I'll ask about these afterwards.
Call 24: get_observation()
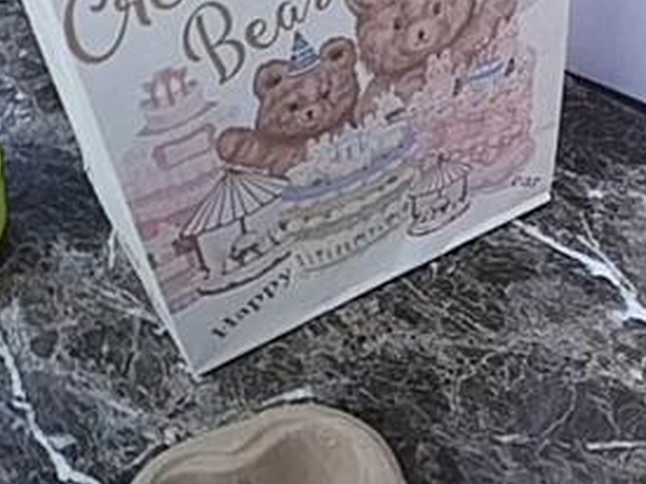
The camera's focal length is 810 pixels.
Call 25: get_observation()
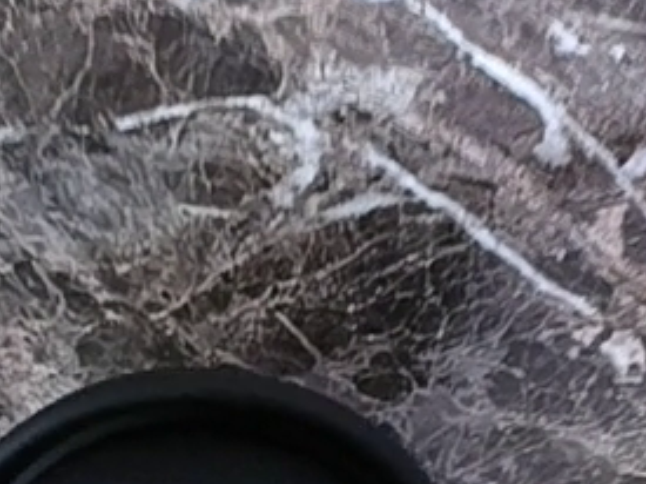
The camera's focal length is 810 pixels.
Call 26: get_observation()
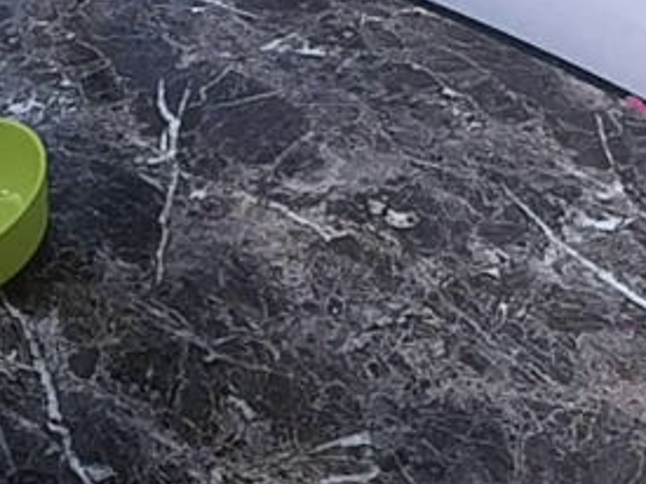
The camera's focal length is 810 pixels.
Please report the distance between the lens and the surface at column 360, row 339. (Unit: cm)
About 36.4cm.

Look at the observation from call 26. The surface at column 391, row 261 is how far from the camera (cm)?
Around 39.3cm.

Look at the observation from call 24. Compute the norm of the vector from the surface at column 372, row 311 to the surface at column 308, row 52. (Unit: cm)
That's roughly 14.4cm.

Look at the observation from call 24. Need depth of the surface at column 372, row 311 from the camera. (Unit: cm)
About 38.2cm from the camera.

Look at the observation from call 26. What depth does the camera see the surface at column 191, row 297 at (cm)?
38.5cm or so.

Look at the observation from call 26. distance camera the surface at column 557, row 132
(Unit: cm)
45.0cm or so.

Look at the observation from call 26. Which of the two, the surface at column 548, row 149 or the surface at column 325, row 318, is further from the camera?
It would be the surface at column 548, row 149.

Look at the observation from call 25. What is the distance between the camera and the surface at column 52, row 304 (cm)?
Approximately 21.3cm.

